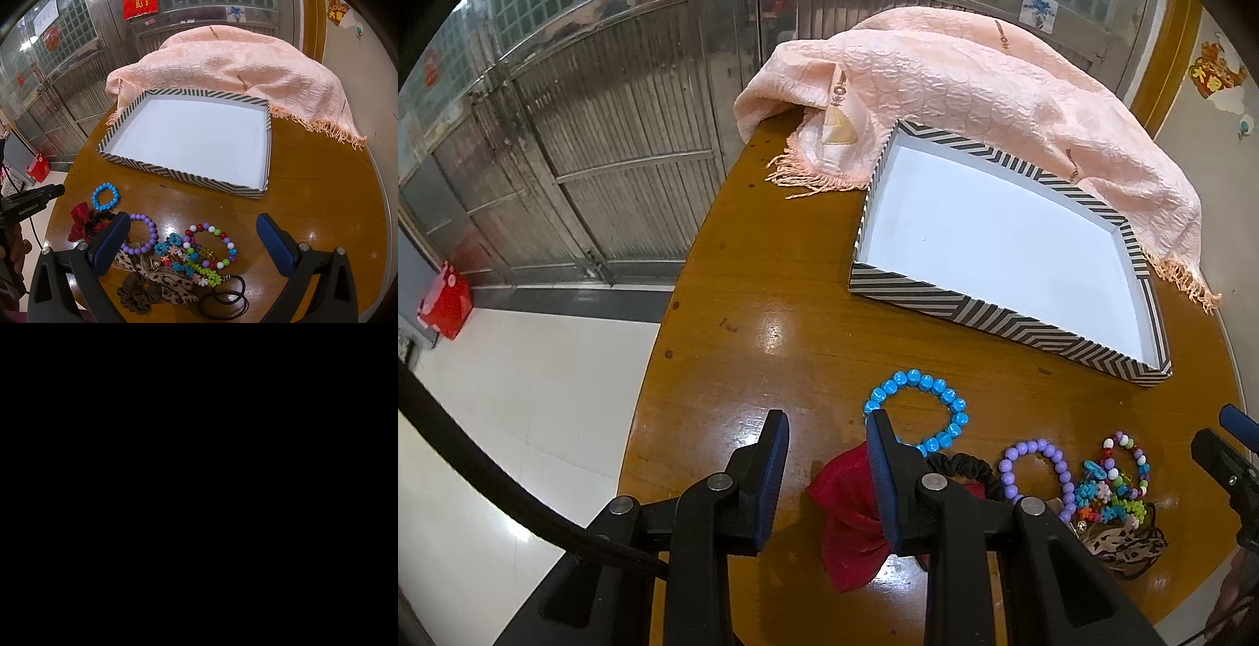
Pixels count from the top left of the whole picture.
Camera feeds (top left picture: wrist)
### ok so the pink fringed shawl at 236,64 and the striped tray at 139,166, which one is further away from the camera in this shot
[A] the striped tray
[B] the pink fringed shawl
[B]

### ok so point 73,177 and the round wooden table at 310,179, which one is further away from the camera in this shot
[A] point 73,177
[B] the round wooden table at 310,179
[A]

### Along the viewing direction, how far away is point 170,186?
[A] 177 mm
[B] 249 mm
[B]

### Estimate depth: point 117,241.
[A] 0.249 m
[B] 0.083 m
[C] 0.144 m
[B]

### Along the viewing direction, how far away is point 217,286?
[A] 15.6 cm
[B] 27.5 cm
[A]

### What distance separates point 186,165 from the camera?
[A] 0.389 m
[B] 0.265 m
[B]

